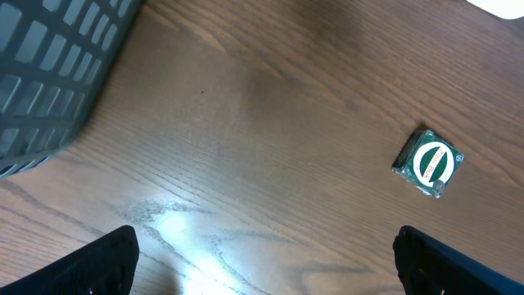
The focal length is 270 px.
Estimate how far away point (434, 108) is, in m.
0.353
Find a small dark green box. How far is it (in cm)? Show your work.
Location: (428, 161)
Opposite edges: (405, 146), (450, 177)
Apparent span = √((450 - 405)² + (177 - 146)²) = 55 px
Physical span ≈ 6.6 cm
Depth = focal length × physical span / apparent span = 270 × 6.6 / 55 = 32.4 cm
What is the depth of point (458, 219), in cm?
36.4
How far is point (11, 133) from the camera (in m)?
0.183
